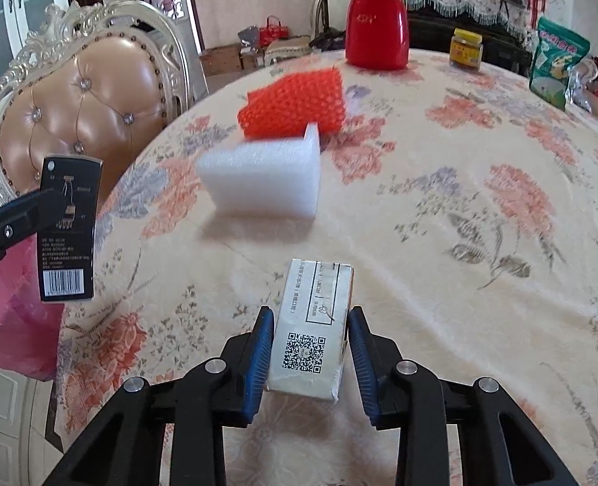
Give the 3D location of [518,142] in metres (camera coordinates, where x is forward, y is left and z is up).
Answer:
(0.275, -0.307, 0.144)

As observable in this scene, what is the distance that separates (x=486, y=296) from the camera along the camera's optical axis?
0.15 meters

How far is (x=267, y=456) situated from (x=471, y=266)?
17.9cm

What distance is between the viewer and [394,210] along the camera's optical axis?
0.21m

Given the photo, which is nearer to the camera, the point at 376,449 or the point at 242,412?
the point at 242,412

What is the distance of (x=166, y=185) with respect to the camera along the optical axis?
264 millimetres

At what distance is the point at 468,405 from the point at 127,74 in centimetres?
61.9

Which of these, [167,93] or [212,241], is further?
[167,93]

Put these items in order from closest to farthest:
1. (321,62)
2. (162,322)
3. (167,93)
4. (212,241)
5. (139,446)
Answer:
1. (139,446)
2. (162,322)
3. (212,241)
4. (167,93)
5. (321,62)

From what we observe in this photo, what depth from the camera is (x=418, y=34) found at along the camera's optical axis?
59.18 inches

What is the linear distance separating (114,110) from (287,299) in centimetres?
52.5

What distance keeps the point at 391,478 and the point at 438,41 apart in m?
2.43

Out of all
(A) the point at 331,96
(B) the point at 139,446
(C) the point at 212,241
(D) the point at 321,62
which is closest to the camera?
(B) the point at 139,446

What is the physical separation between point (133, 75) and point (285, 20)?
3574mm

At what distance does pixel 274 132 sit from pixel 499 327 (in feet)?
0.91

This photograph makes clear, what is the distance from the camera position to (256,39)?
9.573 feet

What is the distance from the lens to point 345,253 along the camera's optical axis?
0.19 metres

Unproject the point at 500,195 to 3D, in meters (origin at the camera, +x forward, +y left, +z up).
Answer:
(0.211, -0.196, 0.047)

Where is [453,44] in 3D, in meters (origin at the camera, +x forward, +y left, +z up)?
(0.480, -0.388, 0.514)

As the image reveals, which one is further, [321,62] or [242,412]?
[321,62]

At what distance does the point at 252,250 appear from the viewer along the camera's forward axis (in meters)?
0.20

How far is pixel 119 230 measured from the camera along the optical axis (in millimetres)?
230

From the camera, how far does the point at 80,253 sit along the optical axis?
0.403 feet
